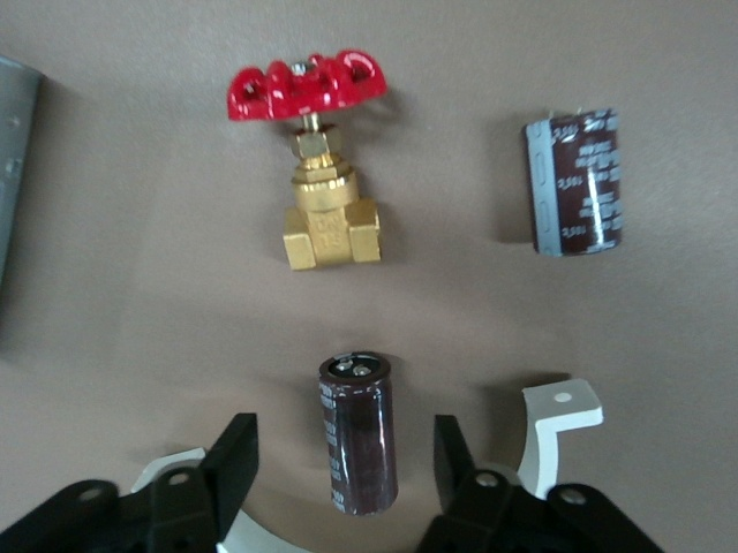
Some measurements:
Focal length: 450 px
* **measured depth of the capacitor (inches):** 6.9
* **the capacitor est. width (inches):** 1.1
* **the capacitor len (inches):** 2.6
